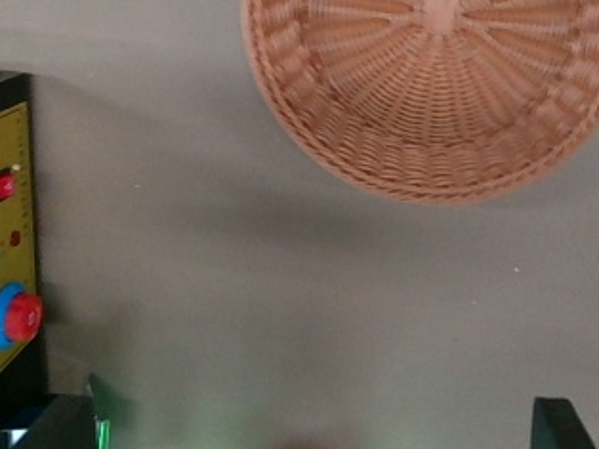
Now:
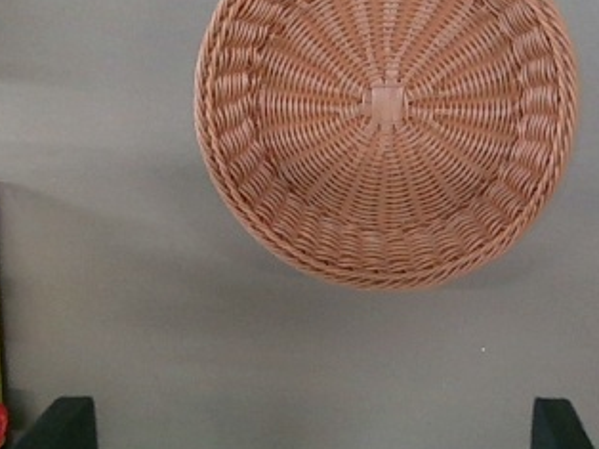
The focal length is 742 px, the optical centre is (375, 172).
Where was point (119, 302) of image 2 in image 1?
[154, 203]
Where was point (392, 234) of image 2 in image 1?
[435, 148]
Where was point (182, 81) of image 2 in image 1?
out of view
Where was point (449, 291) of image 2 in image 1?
[487, 209]
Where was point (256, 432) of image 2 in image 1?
[284, 338]
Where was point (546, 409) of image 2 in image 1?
on the gripper
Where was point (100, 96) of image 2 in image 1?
out of view
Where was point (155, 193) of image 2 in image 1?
[195, 94]
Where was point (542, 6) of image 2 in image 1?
out of view
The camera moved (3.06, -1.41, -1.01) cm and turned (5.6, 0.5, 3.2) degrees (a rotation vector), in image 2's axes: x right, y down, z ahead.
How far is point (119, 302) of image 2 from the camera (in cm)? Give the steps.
In image 1: (154, 203)
Lens distortion: small
Corrected for the turn = (154, 203) rotated by (-5.6, -0.5, -3.2) degrees = (149, 289)
Disparity in x = 149 - 119 = 30 px
Pixels from centre = 149 - 375 = -226 px
Depth = (focal length * move right - pixels from centre * move ahead) / disparity = (742 * 3.06 - (-226) * (-1.01)) / 30 = (2270.52 - 228.26) / 30 = 2042.26 / 30 = 68.1 cm
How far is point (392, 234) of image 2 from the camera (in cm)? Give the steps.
In image 1: (435, 148)
Lens distortion: small
Corrected for the turn = (435, 148) rotated by (-5.6, -0.5, -3.2) degrees = (429, 217)
Disparity in x = 429 - 392 = 37 px
Pixels from centre = 429 - 375 = 54 px
Depth = (focal length * move right - pixels from centre * move ahead) / disparity = (742 * 3.06 - 54 * (-1.01)) / 37 = (2270.52 - (-54.54)) / 37 = 2325.06 / 37 = 62.8 cm
